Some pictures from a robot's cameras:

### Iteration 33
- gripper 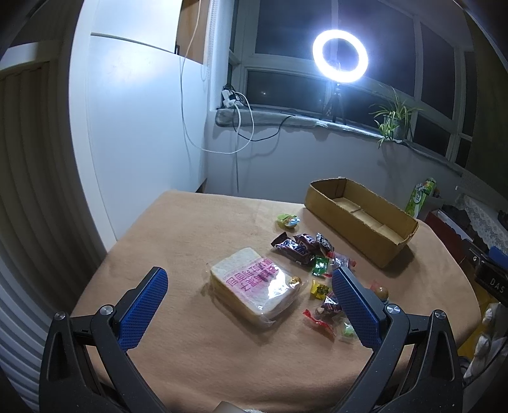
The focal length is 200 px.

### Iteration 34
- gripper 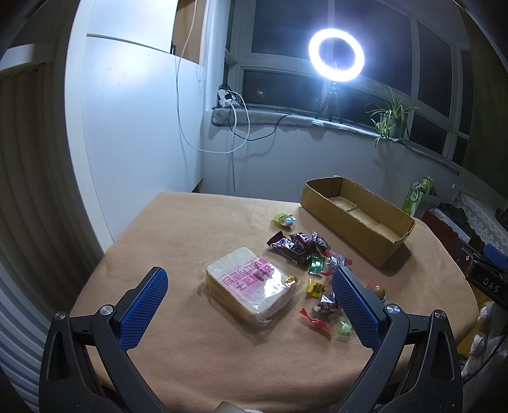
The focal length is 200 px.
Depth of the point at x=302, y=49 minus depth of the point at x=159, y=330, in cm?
The additional distance from the camera to the point at x=302, y=49, beyond the point at x=159, y=330, is 89.4 centimetres.
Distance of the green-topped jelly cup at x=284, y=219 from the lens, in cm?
The distance between the lens and the green-topped jelly cup at x=284, y=219 is 39.0 centimetres.
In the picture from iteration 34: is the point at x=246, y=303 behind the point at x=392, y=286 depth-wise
no
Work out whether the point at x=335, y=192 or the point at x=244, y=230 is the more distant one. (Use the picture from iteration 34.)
Between the point at x=244, y=230 and the point at x=335, y=192, the one that lies farther from the camera is the point at x=335, y=192.
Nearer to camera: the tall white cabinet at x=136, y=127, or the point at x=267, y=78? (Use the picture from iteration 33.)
The nearer to the camera, of the tall white cabinet at x=136, y=127 and the point at x=267, y=78, is the tall white cabinet at x=136, y=127.
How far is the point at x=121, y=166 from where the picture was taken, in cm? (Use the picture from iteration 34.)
The distance between the lens and the point at x=121, y=166 is 32.3 centimetres.
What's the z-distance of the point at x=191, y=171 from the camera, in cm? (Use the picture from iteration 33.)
The camera is separated from the point at x=191, y=171 by 69.9 centimetres.
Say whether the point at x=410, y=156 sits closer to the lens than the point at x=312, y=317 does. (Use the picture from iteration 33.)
no
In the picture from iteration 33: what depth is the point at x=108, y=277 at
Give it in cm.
The depth of the point at x=108, y=277 is 24.2 centimetres.
